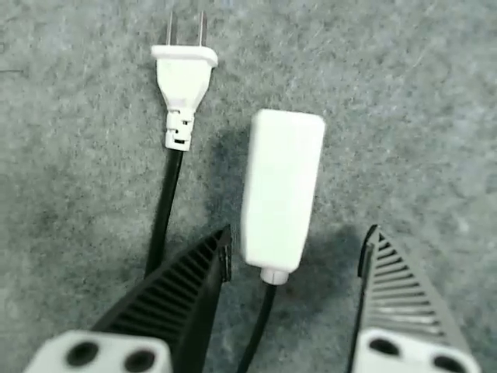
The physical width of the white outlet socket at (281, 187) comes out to 0.9 in.
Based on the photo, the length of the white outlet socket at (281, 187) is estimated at 2.0 in.
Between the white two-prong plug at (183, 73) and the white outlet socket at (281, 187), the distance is 2.4 in.
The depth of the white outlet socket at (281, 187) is 4.3 in.
